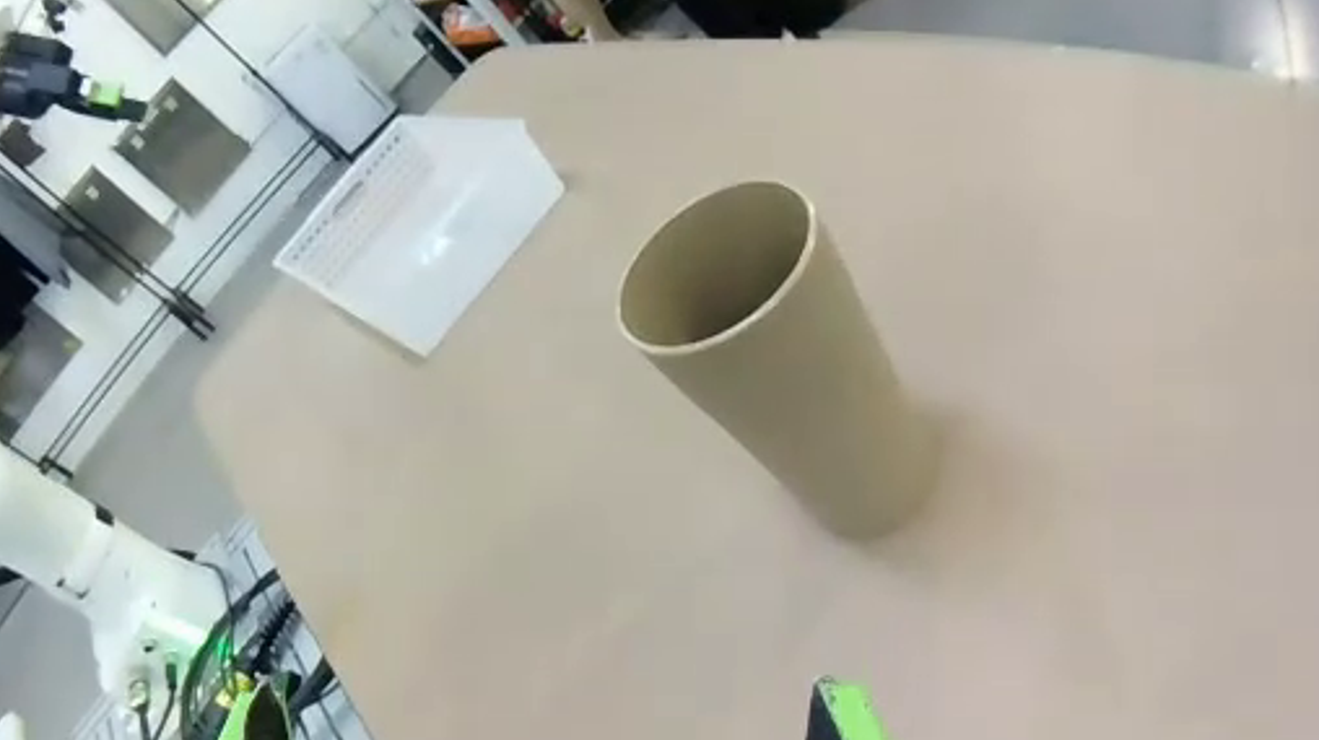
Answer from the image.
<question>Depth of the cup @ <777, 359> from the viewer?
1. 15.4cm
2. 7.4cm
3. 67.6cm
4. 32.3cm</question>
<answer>4. 32.3cm</answer>
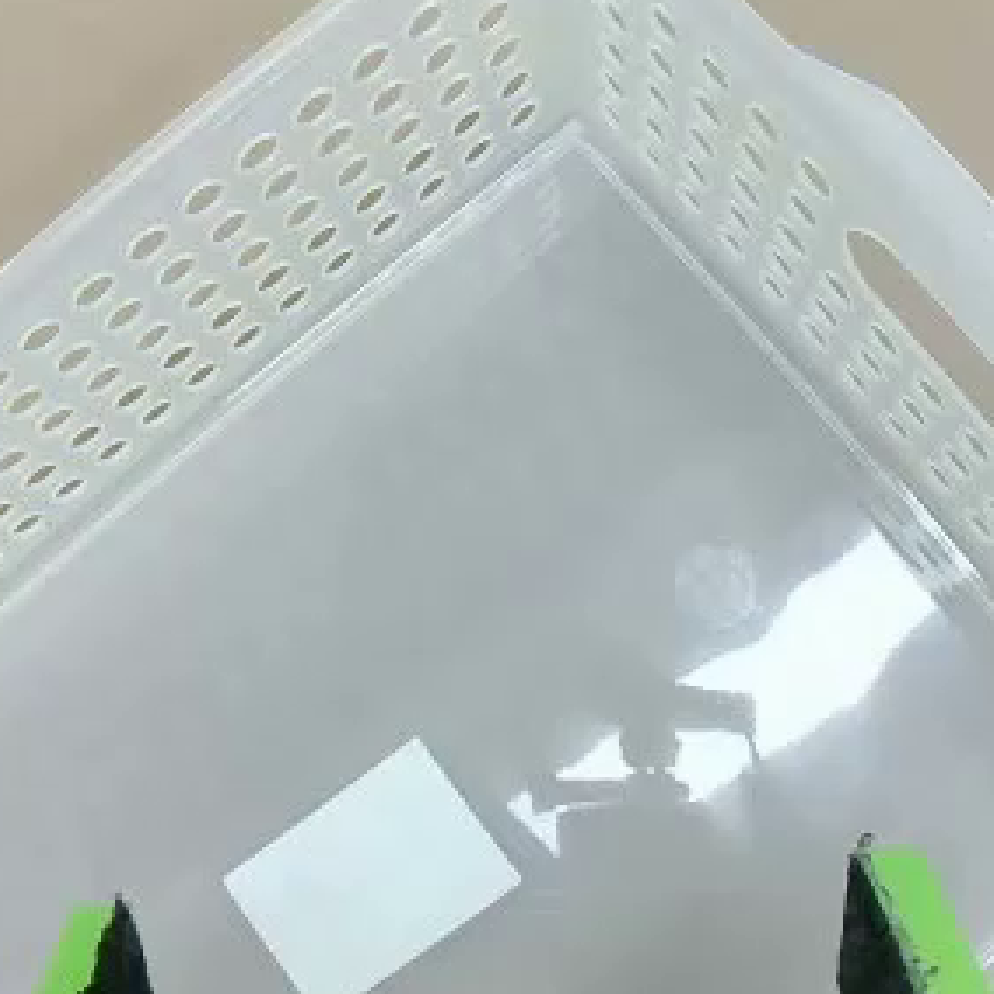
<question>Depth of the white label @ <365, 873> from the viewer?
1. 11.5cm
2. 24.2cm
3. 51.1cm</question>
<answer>2. 24.2cm</answer>
